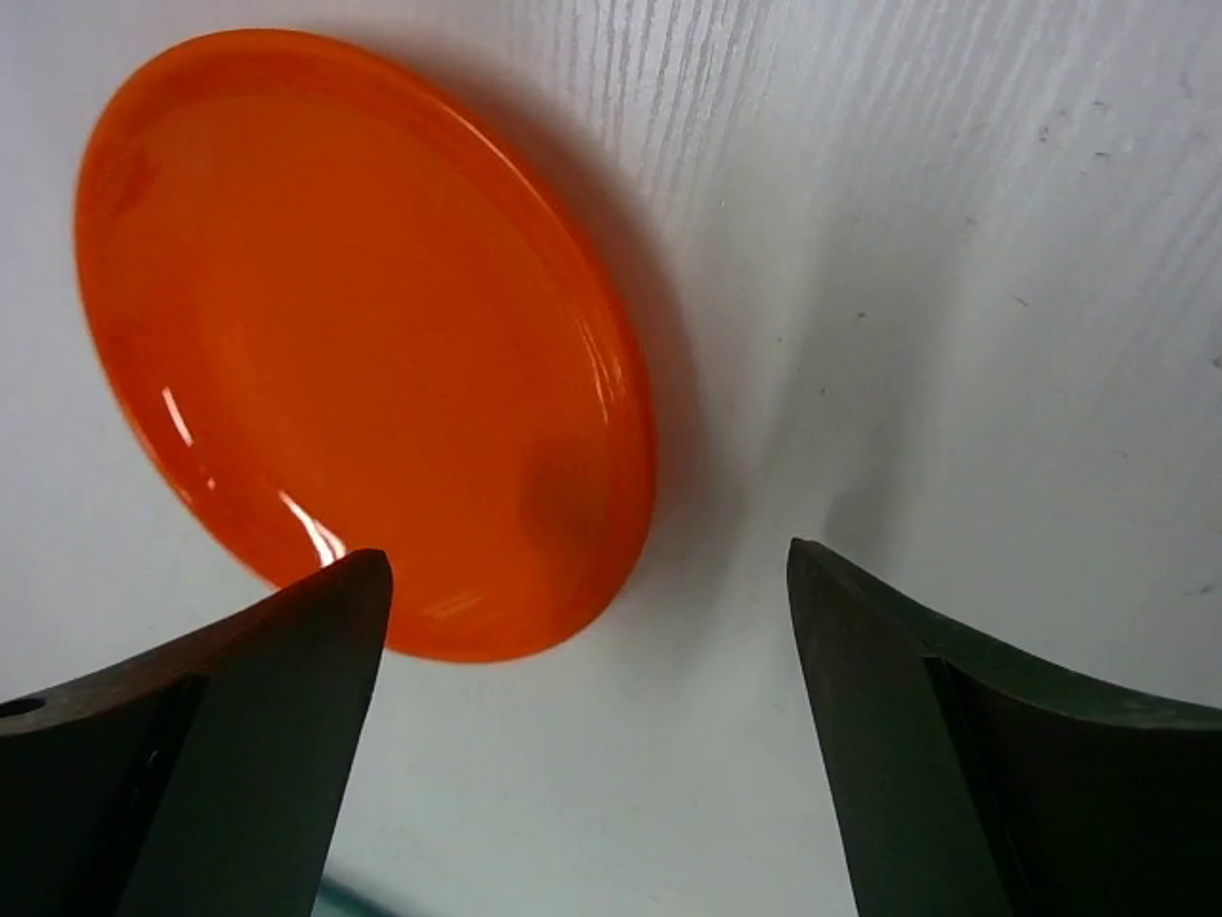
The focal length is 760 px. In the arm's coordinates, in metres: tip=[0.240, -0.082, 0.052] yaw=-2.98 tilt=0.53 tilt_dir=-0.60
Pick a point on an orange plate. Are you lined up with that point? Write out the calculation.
Orange plate: at (354, 325)
Where the gripper would land: (620, 518)
Error right in the picture ≈ -0.068 m
Error up in the picture ≈ 0.033 m
Picture right, in the arm's axes = (cos(yaw), sin(yaw)) = (cos(-2.98), sin(-2.98)) = (-0.987, -0.161)
Picture up, in the arm's axes = (-sin(yaw), cos(yaw)) = (0.161, -0.987)
Move = error right × picture right + error up × picture up = -0.068 × (-0.987, -0.161) + 0.033 × (0.161, -0.987) = (0.072, -0.022) m
New position = tip + move = (0.240, -0.082) + (0.072, -0.022) = (0.312, -0.104) m
Distance to move = √(0.072² + (-0.022)²) = 0.075 m
Lined up (within 0.02 m)? 0.075 ≥ 0.02, so no
